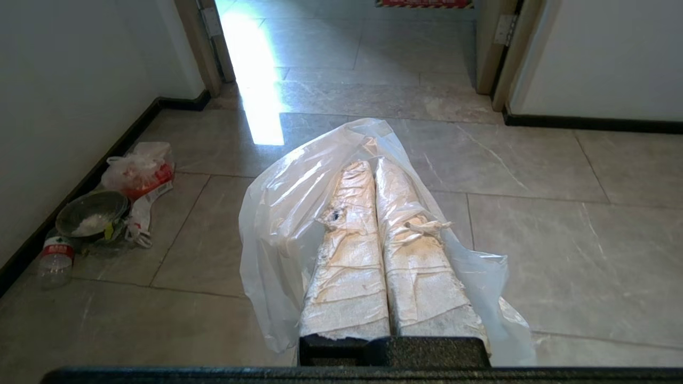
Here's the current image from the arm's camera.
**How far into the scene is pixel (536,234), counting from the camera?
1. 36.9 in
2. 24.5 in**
1.

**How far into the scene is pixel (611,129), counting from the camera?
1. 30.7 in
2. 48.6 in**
2.

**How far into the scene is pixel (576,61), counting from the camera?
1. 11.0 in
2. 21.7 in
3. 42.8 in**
3.

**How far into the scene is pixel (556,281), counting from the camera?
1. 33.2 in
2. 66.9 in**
1.

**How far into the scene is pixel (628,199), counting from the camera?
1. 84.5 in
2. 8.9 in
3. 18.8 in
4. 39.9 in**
4.

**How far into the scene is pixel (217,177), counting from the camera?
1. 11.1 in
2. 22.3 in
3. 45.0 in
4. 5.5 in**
3.

